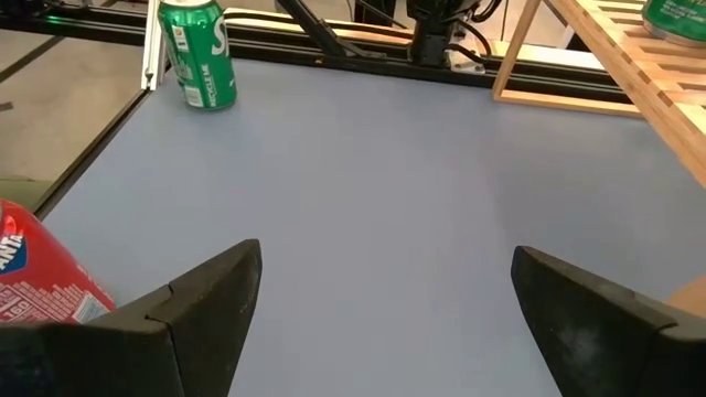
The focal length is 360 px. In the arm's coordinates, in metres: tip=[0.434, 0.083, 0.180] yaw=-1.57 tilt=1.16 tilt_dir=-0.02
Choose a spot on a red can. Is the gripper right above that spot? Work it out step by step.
Red can: pixel (50, 291)
Going straight down, the gripper lands: below the image
Error right in the image ≈ -0.174 m
Error up in the image ≈ 0.038 m
Image right, in the arm's axes = (cos(yaw), sin(yaw)) = (cos(-1.57), sin(-1.57)) = (0.001, -1.000)
Image up, in the arm's axes = (-sin(yaw), cos(yaw)) = (1.000, 0.001)
Move = error right × image right + error up × image up = -0.174 × (0.001, -1.000) + 0.038 × (1.000, 0.001) = (0.038, 0.174) m
New position = tip + move = (0.434, 0.083) + (0.038, 0.174) = (0.472, 0.257) m
Length of the move = √(0.038² + 0.174²) = 0.178 m
Lined up (within 0.02 m)? 0.178 ≥ 0.02, so no
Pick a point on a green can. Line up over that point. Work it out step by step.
Green can: pixel (192, 21)
Going straight down, the gripper lands: below the image
Error right in the image ≈ -0.176 m
Error up in the image ≈ 0.314 m
Image right, in the arm's axes = (cos(yaw), sin(yaw)) = (cos(-1.57), sin(-1.57)) = (0.001, -1.000)
Image up, in the arm's axes = (-sin(yaw), cos(yaw)) = (1.000, 0.001)
Move = error right × image right + error up × image up = -0.176 × (0.001, -1.000) + 0.314 × (1.000, 0.001) = (0.314, 0.176) m
New position = tip + move = (0.434, 0.083) + (0.314, 0.176) = (0.748, 0.259) m
Length of the move = √(0.314² + 0.176²) = 0.360 m
Lined up already (within 0.02 m)? 0.360 ≥ 0.02, so no
